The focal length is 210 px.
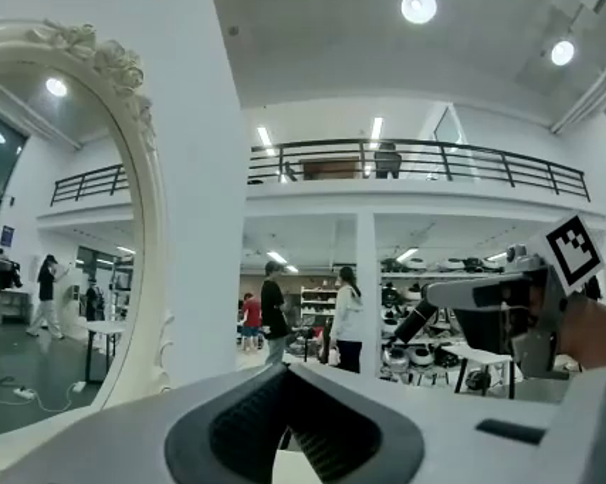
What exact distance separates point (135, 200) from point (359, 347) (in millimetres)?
2431

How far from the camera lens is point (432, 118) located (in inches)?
158.02

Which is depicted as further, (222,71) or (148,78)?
(222,71)

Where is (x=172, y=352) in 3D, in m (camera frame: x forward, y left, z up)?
(0.415, 0.311, -0.264)

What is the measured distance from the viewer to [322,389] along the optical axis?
7.4 centimetres

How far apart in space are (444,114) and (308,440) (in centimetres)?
540.1

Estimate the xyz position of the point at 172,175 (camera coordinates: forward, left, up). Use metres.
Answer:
(0.436, 0.299, 0.161)

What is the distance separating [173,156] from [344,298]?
217.0 centimetres

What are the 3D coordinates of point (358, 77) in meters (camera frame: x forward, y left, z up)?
(3.379, -1.046, 2.989)

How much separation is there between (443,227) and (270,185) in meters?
2.792

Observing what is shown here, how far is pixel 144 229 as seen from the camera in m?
0.365

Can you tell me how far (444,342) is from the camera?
2.299 meters

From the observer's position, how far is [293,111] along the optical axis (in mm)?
4236

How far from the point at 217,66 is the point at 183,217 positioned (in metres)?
0.613

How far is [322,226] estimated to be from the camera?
3.372 metres

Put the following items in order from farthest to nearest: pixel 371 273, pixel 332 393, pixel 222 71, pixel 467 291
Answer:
pixel 371 273, pixel 222 71, pixel 467 291, pixel 332 393

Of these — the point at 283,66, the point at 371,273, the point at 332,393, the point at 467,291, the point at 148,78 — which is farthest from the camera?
the point at 283,66

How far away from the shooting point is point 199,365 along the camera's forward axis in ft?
1.760

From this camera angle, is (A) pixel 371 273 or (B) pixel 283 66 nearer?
(A) pixel 371 273

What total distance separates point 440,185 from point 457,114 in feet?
6.683

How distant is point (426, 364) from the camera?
7.489 ft

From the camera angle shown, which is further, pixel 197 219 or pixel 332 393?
pixel 197 219

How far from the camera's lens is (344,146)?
3.346m
